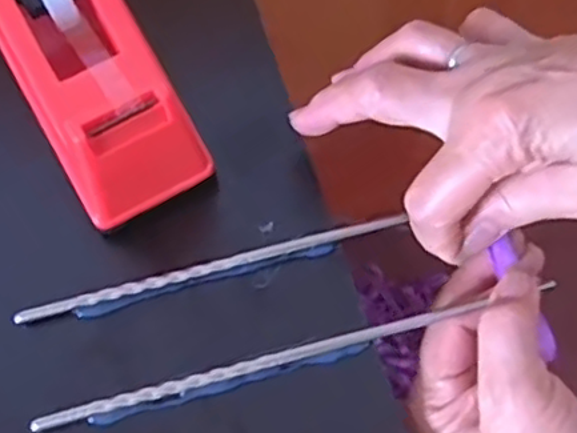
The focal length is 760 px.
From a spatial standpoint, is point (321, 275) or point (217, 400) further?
point (321, 275)

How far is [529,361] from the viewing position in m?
0.287

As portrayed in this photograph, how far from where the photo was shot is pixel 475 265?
338 mm

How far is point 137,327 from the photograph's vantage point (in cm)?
32.2

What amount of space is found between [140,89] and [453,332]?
162 mm

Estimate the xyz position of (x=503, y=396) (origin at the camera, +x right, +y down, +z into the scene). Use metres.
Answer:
(0.080, 0.068, 0.284)

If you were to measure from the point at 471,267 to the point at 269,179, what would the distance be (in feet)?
0.329

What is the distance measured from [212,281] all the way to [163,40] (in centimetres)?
13.7

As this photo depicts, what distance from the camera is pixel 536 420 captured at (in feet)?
0.909

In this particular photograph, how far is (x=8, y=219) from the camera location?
0.376 metres

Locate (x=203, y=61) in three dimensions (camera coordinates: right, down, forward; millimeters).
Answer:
(-44, -78, 388)

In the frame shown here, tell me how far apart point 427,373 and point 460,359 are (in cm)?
1.5

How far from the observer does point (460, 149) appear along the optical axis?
28.0 cm

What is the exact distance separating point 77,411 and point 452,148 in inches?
7.14

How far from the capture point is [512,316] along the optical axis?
0.296m

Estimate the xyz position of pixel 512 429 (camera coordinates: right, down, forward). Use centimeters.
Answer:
(8.2, 7.9, 27.9)

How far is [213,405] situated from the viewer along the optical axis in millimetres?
300

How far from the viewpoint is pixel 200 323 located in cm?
32.2

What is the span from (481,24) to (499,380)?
149 mm
